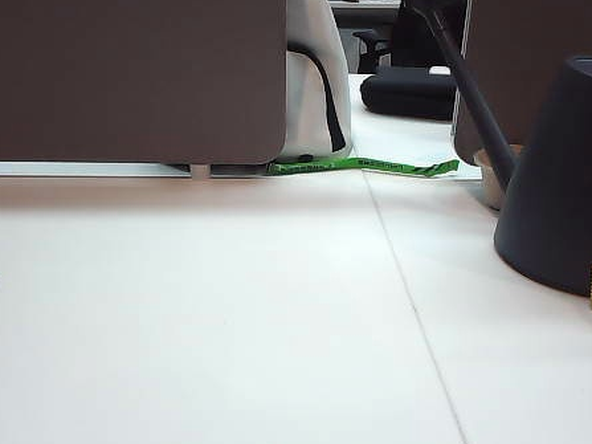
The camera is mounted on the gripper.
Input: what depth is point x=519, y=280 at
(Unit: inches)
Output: Approx. 19.9 inches.
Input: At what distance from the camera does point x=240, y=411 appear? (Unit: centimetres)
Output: Approx. 35.6 centimetres.
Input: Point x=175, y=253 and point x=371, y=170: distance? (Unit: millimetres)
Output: Approx. 316 millimetres.
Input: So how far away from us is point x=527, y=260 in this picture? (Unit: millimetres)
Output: Approx. 510 millimetres.
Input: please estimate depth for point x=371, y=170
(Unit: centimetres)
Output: Approx. 76.3 centimetres.
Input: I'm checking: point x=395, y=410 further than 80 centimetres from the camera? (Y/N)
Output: N.
